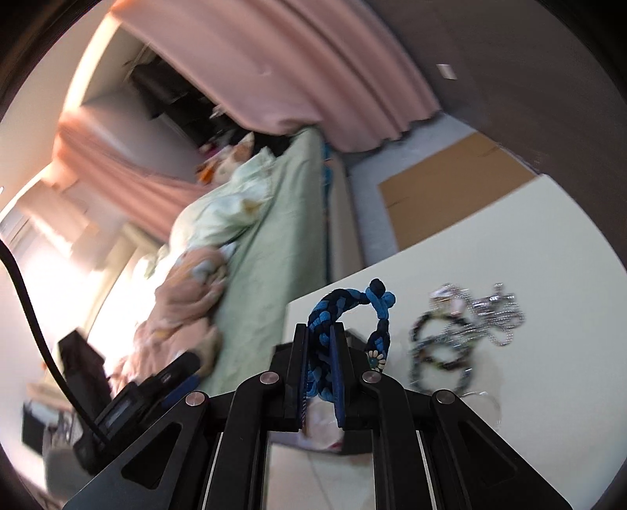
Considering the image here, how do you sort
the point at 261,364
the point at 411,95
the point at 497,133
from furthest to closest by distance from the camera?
the point at 411,95 > the point at 497,133 > the point at 261,364

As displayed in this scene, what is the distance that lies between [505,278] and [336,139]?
4.774 ft

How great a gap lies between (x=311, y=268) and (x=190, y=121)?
1.916 metres

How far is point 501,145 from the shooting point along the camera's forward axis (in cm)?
74.2

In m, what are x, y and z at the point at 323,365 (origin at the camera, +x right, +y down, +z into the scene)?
(0.003, 0.046, 0.111)

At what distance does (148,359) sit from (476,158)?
1482mm

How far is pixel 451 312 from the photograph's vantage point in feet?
0.673

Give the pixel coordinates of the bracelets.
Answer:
[443, 345]

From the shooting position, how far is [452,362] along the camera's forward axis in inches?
7.01

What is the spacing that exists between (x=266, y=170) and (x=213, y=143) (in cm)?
158.7

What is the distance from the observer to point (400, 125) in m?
1.251

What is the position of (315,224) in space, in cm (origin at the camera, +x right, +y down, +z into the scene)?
(-0.3, -12.6, 65.8)

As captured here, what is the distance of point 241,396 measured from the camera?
0.066 metres

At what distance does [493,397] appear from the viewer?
0.136 meters

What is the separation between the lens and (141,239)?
1.905 metres

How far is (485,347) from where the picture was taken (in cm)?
16.4

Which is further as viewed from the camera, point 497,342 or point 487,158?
point 487,158

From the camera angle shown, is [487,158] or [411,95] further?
[411,95]
